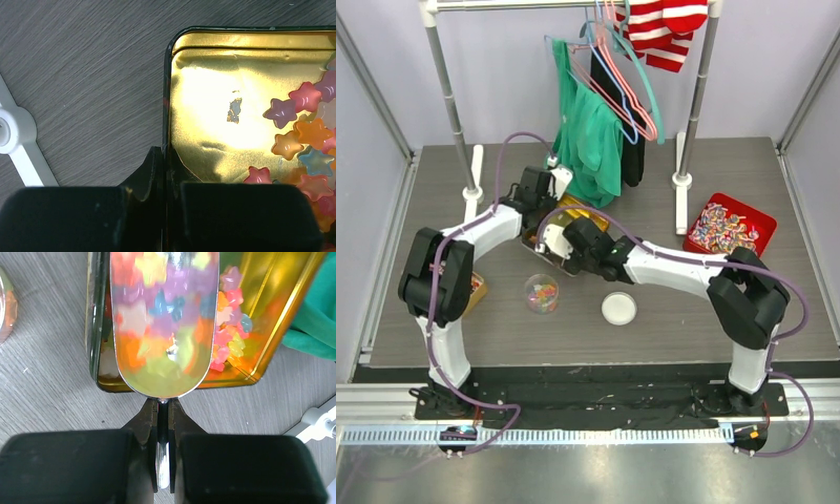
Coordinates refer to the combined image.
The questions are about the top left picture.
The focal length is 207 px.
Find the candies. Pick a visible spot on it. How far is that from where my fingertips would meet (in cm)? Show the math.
Where the fingertips would meet: pixel (163, 152), depth ≈ 14.9 cm
Candies: pixel (304, 131), depth ≈ 14.5 cm
Ahead = object depth - fingertip depth = 14.5 - 14.9 = -0.4 cm
Right of the fingertips ≈ 10.0 cm
Down from the fingertips ≈ -1.5 cm
Total distance = √(ahead² + right² + down²) = √((-0.4)² + 10.0² + (-1.5)²) = 10.1 cm
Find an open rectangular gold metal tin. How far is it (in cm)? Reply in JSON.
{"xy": [220, 105], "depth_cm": 15.3}
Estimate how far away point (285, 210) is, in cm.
3.2
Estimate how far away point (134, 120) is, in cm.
21.9
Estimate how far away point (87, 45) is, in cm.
22.4
